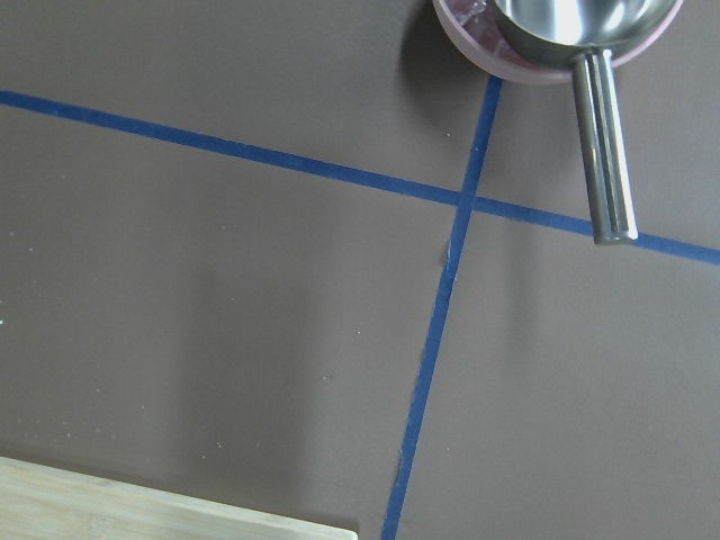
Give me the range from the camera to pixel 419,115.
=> Approximately 35.6 centimeters.
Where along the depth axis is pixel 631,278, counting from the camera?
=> Approximately 35.7 centimeters.
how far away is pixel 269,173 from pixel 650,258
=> Approximately 26.8 centimeters.
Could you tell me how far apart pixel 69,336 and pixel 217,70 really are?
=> Approximately 21.1 centimeters.
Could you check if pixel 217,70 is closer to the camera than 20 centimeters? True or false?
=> False.
